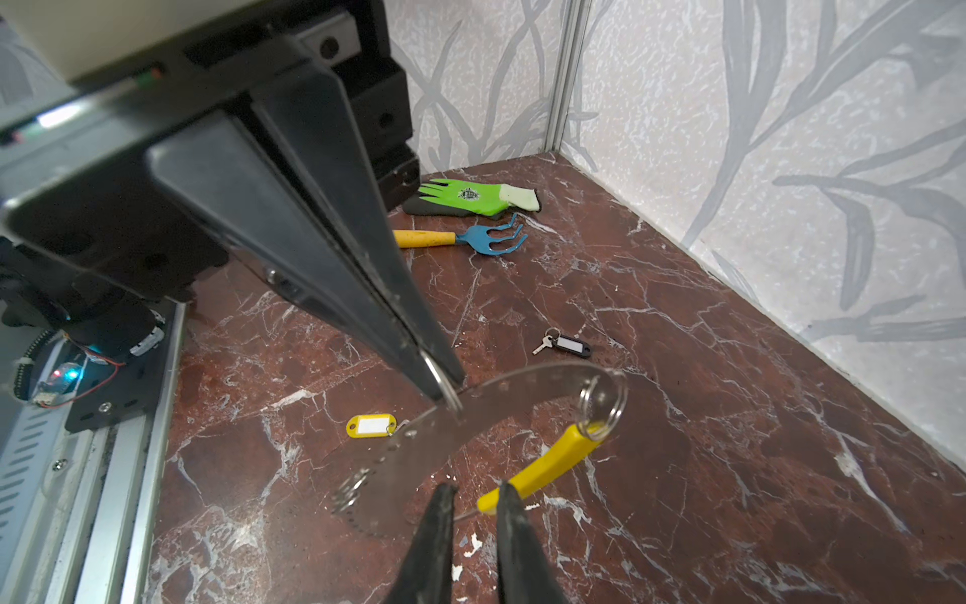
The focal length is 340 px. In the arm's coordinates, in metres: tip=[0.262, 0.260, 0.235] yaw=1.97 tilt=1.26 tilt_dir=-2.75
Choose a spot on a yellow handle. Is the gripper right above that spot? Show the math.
Yellow handle: at (575, 445)
Where the gripper would land: below the picture
Error right in the picture ≈ 0.046 m
Error up in the picture ≈ 0.028 m
Picture right, in the arm's axes = (cos(yaw), sin(yaw)) = (cos(1.97), sin(1.97)) = (-0.389, 0.921)
Picture up, in the arm's axes = (-sin(yaw), cos(yaw)) = (-0.921, -0.389)
Move = error right * picture right + error up * picture up = 0.046 * (-0.389, 0.921) + 0.028 * (-0.921, -0.389) = (-0.044, 0.031) m
Goal = tip + move = (0.262, 0.260) + (-0.044, 0.031) = (0.218, 0.291) m
Length of the move = sqrt((-0.044)^2 + 0.031^2) = 0.054 m
Lined up (within 0.02 m)? 0.054 >= 0.02, so no
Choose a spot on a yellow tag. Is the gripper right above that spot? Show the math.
Yellow tag: at (367, 426)
Where the gripper would land: below the picture
Error right in the picture ≈ -0.091 m
Error up in the picture ≈ 0.131 m
Picture right, in the arm's axes = (cos(yaw), sin(yaw)) = (cos(1.97), sin(1.97)) = (-0.389, 0.921)
Picture up, in the arm's axes = (-sin(yaw), cos(yaw)) = (-0.921, -0.389)
Move = error right * picture right + error up * picture up = -0.091 * (-0.389, 0.921) + 0.131 * (-0.921, -0.389) = (-0.085, -0.135) m
Goal = tip + move = (0.262, 0.260) + (-0.085, -0.135) = (0.177, 0.125) m
Length of the move = sqrt((-0.085)^2 + (-0.135)^2) = 0.160 m
Lined up (within 0.02 m)? 0.160 >= 0.02, so no
